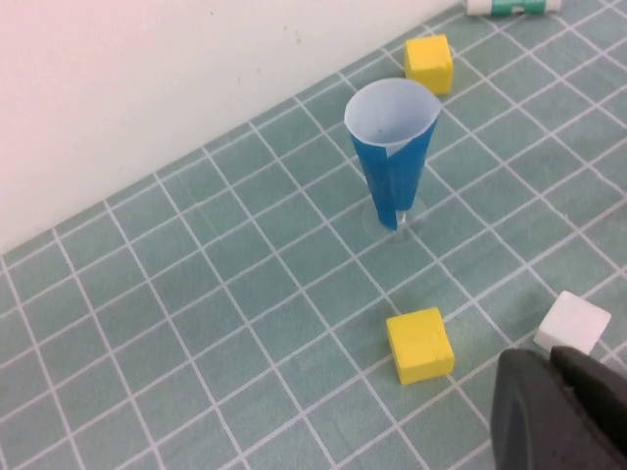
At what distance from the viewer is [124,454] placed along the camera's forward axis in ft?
1.40

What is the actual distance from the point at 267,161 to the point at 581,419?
1.577 ft

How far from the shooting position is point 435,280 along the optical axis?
460 millimetres

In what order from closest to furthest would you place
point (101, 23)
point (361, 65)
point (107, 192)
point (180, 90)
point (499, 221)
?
point (101, 23)
point (499, 221)
point (180, 90)
point (107, 192)
point (361, 65)

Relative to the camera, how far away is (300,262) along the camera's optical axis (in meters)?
0.49

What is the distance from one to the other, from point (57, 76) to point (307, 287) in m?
0.25

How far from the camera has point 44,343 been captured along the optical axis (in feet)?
1.58

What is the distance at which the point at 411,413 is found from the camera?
1.347 ft

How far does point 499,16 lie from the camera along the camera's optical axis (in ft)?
1.98

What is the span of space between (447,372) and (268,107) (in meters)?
0.31

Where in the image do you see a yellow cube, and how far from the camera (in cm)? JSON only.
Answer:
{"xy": [418, 346], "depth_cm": 39.5}

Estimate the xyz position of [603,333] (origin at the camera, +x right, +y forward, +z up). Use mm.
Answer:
(201, 420, -64)

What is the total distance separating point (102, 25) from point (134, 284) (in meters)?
0.20

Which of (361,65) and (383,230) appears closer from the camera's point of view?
(383,230)

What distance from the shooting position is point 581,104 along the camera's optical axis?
1.739 feet

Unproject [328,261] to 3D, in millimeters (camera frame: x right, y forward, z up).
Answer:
(11, 483, -16)

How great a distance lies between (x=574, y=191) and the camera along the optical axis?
19.05 inches

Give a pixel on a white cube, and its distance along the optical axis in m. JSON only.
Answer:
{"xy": [573, 324], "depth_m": 0.396}

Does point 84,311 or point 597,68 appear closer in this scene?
point 84,311
